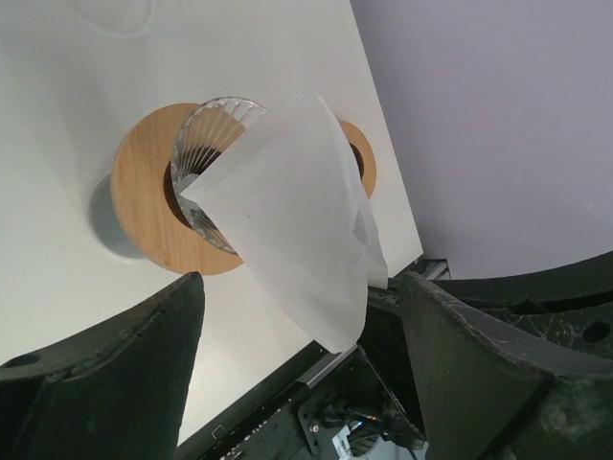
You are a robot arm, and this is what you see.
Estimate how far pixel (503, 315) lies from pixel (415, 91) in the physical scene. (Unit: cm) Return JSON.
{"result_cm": 60.9}
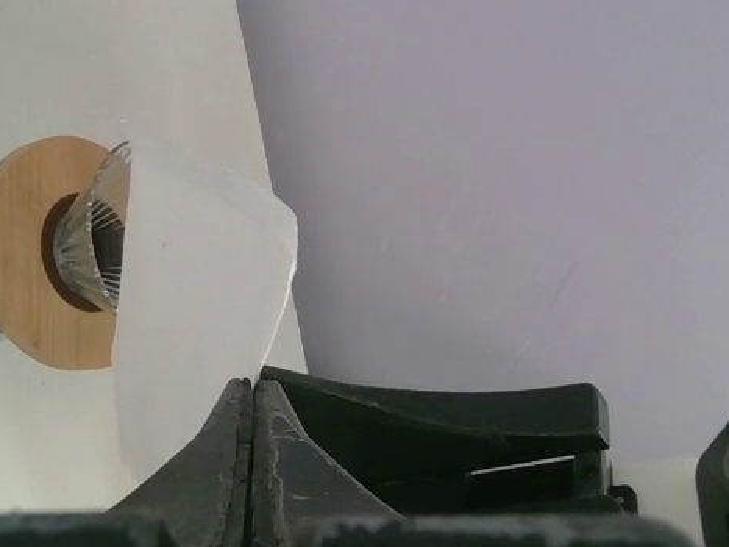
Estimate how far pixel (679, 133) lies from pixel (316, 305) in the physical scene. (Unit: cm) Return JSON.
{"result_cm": 42.7}
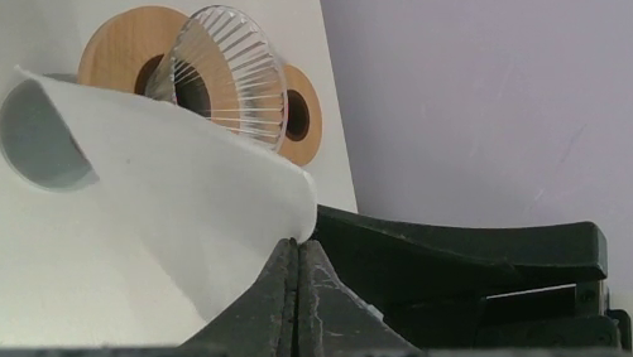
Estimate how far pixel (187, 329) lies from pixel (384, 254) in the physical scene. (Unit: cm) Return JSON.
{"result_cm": 35.6}
